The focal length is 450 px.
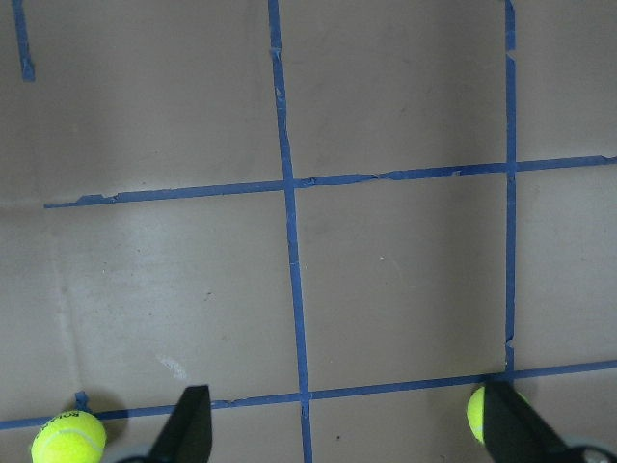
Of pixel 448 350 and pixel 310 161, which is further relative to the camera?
pixel 448 350

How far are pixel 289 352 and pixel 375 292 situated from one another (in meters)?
0.116

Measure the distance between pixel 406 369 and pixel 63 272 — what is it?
1.275 ft

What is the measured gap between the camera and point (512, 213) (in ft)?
1.601

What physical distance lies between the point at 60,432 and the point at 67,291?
14.0cm

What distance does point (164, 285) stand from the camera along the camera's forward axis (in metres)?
0.479

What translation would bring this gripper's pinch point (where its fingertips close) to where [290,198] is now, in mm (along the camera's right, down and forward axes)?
(-33, -93, 311)

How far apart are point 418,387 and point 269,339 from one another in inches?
7.15

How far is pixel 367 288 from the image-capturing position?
49.3cm

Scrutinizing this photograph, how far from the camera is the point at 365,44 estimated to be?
0.449m

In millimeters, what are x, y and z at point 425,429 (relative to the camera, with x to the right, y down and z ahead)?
(135, 233, 526)

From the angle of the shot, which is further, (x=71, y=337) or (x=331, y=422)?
(x=331, y=422)

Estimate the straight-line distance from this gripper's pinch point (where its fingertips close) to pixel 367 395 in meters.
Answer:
0.382

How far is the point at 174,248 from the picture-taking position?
0.473 metres

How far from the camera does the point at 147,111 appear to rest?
44.8 centimetres

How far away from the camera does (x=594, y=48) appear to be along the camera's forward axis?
463 millimetres

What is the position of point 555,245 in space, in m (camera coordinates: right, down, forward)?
(0.272, 0.015, 0.497)

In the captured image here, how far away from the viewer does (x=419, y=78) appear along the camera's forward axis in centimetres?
45.8

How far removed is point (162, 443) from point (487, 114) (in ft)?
1.491

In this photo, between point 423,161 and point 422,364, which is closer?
point 423,161

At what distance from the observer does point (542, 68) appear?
1.519 feet

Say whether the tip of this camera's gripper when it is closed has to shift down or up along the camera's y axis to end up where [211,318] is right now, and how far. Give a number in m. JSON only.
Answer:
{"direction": "down", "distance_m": 0.037}

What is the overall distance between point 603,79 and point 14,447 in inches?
29.79

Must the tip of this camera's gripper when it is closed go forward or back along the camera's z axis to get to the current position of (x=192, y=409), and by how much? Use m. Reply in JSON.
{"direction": "back", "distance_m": 0.032}

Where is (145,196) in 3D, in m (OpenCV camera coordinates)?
(-0.170, -0.036, 0.462)
